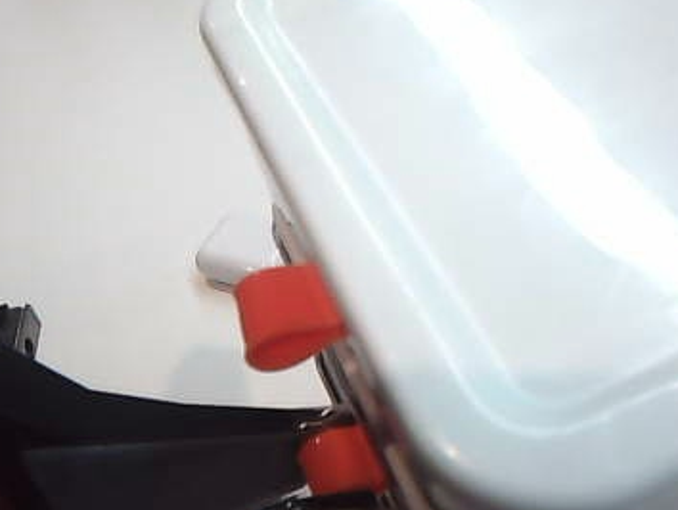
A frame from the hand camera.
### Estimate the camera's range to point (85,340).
0.461 m, roughly.

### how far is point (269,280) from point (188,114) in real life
roughly 0.459 m

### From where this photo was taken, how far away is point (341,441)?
Somewhere near 0.171 m.

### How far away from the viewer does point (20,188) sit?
About 0.568 m.

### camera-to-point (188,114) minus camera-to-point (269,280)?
I'd say 0.439 m.

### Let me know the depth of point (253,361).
It's 0.141 m away.

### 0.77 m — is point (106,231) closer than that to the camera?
Yep.

